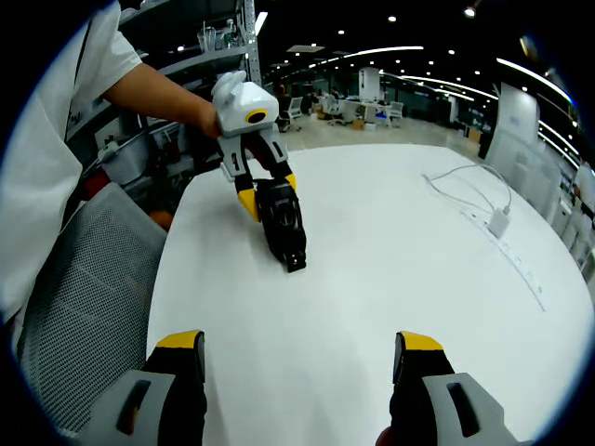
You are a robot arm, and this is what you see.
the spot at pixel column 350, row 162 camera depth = 48cm.
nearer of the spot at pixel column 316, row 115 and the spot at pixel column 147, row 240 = The spot at pixel column 147, row 240.
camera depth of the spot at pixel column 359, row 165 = 47cm.
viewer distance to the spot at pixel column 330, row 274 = 23cm.
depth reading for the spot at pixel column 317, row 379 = 14cm.
